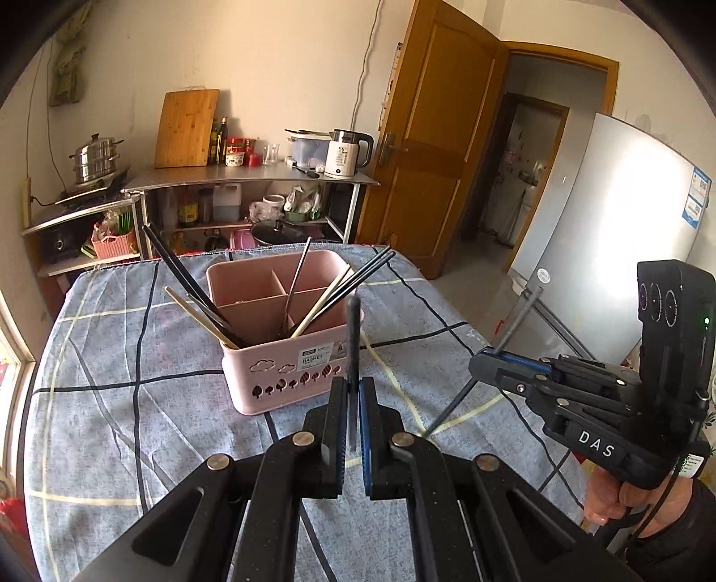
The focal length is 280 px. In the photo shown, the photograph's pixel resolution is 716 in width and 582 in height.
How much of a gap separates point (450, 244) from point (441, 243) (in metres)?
0.107

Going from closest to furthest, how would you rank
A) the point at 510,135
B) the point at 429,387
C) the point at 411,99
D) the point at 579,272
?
the point at 429,387, the point at 579,272, the point at 411,99, the point at 510,135

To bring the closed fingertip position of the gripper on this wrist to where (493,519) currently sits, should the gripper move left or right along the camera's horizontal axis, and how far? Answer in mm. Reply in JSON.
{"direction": "right", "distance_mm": 33}

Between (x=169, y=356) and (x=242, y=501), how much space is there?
0.328 m

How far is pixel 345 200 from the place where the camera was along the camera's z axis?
1411 millimetres

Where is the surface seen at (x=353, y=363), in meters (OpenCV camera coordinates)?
(0.000, 0.021, 0.114)

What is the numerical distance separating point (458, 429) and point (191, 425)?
324 mm

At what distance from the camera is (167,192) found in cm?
108.4

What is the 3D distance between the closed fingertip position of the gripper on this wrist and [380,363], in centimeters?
25.7

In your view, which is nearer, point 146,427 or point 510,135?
point 146,427

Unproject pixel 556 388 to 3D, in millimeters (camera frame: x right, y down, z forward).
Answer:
(109, 41, 116)

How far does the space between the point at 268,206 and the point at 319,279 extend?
1.288 metres

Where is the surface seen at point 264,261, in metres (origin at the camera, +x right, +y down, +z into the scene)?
(-0.098, -0.056, 0.284)

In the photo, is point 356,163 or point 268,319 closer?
point 268,319

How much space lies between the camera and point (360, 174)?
1315 mm

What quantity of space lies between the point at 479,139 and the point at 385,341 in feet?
5.643

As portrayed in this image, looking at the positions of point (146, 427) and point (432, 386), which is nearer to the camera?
point (146, 427)

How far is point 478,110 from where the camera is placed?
49.22 inches

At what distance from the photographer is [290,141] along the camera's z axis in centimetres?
127.6

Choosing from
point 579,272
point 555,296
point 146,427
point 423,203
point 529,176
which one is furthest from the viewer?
point 529,176

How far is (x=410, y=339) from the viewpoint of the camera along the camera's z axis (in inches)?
17.21

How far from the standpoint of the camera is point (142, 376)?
27.0 cm

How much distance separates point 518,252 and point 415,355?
9.097ft

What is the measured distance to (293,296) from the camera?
27.4 cm

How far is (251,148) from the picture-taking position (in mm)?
1248

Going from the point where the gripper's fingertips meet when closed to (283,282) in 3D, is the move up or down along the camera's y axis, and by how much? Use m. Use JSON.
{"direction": "up", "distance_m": 0.070}

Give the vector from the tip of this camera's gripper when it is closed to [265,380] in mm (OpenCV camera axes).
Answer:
(-91, 34, 136)
